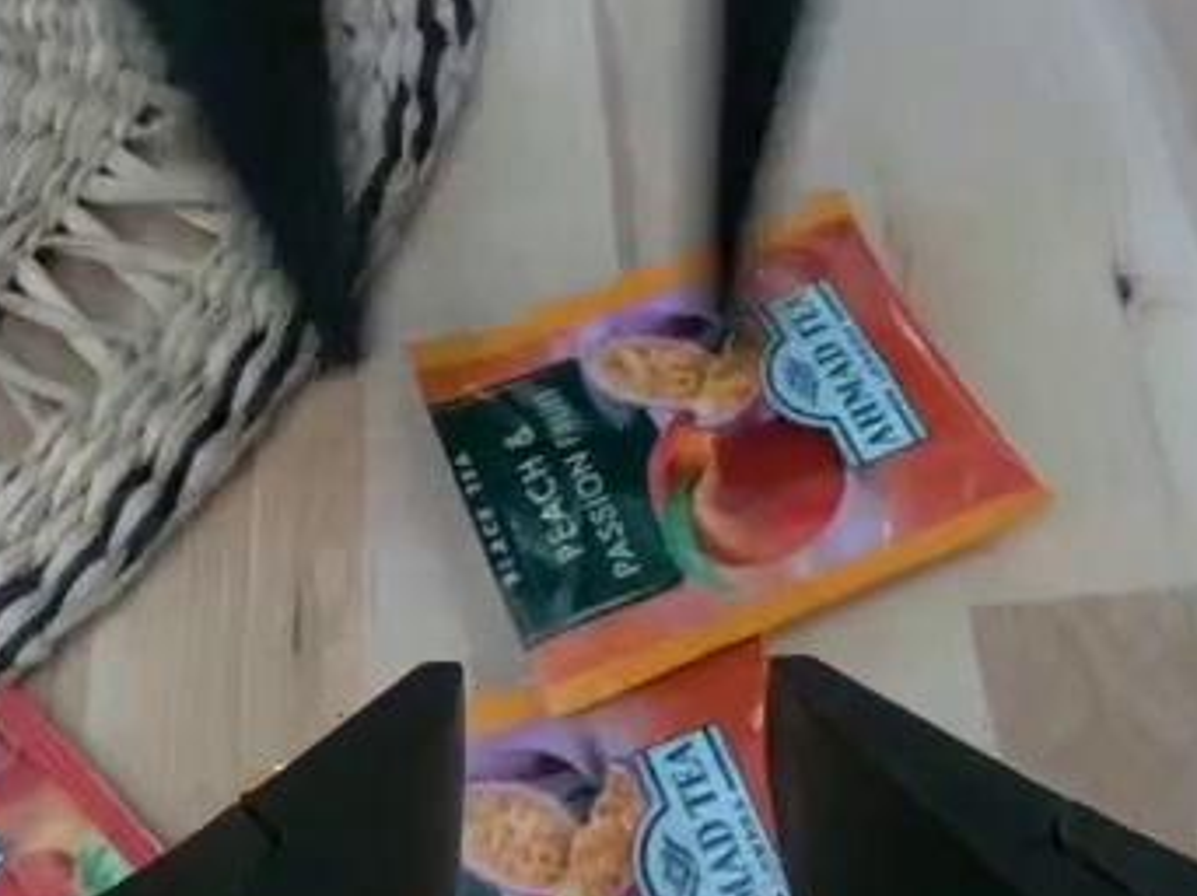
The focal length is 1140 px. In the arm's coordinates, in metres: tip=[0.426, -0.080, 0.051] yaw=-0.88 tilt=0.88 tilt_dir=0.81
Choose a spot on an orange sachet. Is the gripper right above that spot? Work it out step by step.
Orange sachet: at (621, 894)
Going straight down, the gripper lands at: (645, 839)
Offset right in the picture ≈ -0.004 m
Offset up in the picture ≈ -0.007 m
Picture right, in the arm's axes = (cos(yaw), sin(yaw)) = (cos(-0.88), sin(-0.88)) = (0.637, -0.771)
Picture up, in the arm's axes = (-sin(yaw), cos(yaw)) = (0.771, 0.637)
Move = offset right · picture right + offset up · picture up = -0.004 · (0.637, -0.771) + (-0.007) · (0.771, 0.637) = (-0.008, -0.001) m
New position = tip + move = (0.426, -0.080) + (-0.008, -0.001) = (0.418, -0.081) m
Distance to move = √((-0.008)² + (-0.001)²) = 0.008 m
Lined up (within 0.02 m)? 0.008 < 0.02, so yes
